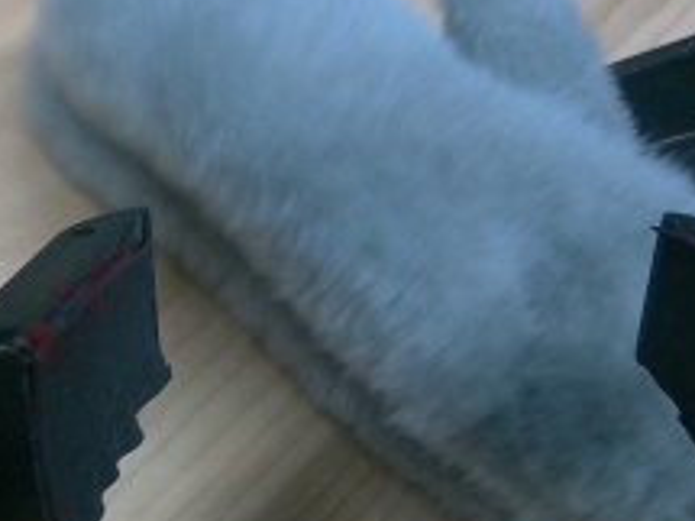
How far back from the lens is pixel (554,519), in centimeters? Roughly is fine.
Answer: roughly 12 cm
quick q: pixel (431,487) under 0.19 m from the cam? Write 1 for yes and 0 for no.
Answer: 1
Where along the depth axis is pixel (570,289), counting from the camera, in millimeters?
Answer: roughly 122 mm
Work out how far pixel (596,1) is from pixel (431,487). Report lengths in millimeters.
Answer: roughly 218 mm
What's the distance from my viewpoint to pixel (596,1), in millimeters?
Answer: roughly 279 mm
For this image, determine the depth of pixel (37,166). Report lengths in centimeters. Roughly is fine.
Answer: roughly 16 cm
